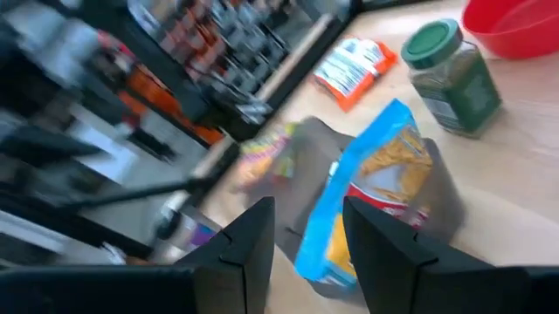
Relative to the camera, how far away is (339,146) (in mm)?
361

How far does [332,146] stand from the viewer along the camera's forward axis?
365mm

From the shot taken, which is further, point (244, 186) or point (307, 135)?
point (244, 186)

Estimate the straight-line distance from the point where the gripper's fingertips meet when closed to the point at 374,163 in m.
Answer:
0.096

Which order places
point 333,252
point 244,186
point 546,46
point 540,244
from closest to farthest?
1. point 333,252
2. point 540,244
3. point 546,46
4. point 244,186

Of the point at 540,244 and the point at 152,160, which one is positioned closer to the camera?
the point at 540,244

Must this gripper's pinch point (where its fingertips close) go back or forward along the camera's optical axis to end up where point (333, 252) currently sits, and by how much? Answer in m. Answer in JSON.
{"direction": "forward", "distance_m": 0.056}

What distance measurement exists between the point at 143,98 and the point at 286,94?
215.7cm

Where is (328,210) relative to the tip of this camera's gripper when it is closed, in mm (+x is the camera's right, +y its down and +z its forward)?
(19, 14, 68)

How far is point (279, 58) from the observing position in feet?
7.253

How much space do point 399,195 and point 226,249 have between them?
0.159 metres

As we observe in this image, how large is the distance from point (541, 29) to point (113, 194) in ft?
2.226

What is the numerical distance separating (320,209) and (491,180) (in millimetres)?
166

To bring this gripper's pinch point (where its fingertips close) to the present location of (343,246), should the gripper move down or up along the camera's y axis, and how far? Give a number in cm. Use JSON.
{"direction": "down", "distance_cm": 3.4}

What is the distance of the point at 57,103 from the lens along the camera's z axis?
0.976 ft

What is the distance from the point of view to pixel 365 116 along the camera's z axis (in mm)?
407

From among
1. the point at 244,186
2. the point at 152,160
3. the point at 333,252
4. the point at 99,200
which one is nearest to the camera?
the point at 333,252

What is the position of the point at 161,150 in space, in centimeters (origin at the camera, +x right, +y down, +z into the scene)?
(-159.6, -11.4, 375.1)

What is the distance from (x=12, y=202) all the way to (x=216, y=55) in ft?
5.898

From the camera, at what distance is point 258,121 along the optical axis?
24.76 inches

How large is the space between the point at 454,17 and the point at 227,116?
1.401 ft

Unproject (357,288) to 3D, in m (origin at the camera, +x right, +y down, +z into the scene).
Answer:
(0.050, 0.084, 0.183)

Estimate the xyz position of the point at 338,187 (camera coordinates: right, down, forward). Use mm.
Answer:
(37, 19, 183)

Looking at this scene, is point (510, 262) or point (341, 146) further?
point (341, 146)

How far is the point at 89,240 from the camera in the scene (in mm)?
572

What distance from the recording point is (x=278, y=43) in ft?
7.241

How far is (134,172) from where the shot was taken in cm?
393.9
